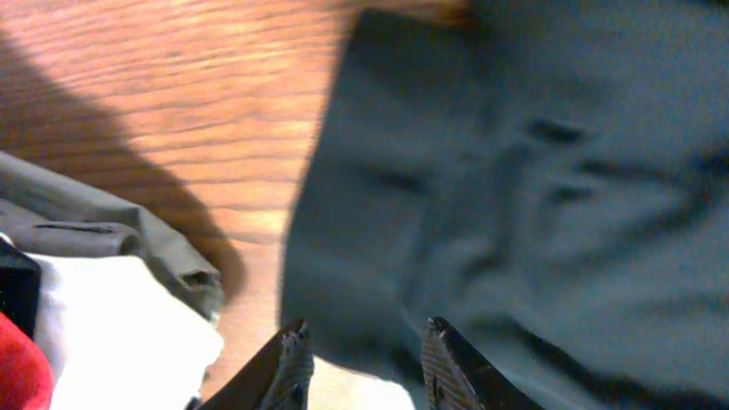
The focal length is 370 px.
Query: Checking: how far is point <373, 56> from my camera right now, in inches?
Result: 7.1 in
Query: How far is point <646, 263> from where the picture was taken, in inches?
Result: 7.6 in
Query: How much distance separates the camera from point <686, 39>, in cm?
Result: 16.5 cm
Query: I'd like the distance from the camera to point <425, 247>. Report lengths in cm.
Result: 20.3 cm
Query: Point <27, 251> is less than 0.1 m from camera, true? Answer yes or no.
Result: no
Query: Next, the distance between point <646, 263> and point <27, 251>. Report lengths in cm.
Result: 29.4 cm
